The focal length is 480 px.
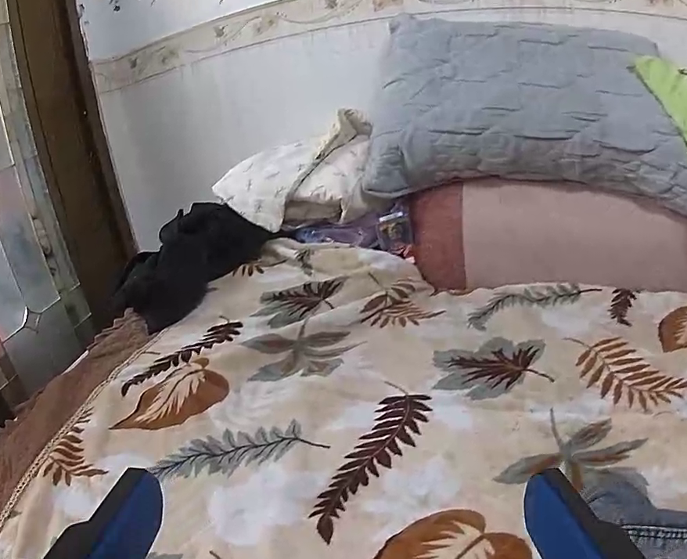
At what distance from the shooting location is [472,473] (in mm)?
428

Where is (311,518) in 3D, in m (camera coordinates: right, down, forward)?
(-0.029, 0.214, 0.395)

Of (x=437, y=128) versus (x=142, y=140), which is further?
(x=142, y=140)

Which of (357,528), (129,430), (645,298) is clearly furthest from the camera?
(645,298)

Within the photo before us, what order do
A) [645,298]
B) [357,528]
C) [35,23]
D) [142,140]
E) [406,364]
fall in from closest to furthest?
[357,528] < [406,364] < [645,298] < [35,23] < [142,140]

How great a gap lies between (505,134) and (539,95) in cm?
10.6

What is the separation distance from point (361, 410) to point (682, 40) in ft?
3.289

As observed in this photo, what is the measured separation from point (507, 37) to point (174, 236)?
749 mm

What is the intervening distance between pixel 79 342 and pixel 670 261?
1.366 m

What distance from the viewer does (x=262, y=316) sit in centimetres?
76.0

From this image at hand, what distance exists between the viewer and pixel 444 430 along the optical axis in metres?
0.487

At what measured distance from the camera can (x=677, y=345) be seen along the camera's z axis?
0.552 meters

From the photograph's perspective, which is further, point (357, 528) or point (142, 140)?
point (142, 140)

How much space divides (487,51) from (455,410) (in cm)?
66.4

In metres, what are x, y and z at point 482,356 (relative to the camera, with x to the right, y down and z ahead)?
(0.182, 0.098, 0.604)

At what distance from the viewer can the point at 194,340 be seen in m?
0.729

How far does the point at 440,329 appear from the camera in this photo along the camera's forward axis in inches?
27.02

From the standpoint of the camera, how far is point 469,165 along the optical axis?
775 mm

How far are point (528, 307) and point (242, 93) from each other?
85.7 centimetres

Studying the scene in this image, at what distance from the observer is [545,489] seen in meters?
0.098

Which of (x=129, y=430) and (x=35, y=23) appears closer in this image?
(x=129, y=430)

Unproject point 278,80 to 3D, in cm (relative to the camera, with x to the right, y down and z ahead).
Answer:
(-15.6, -48.8, 109.5)

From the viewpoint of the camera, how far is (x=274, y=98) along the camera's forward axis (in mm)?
1116
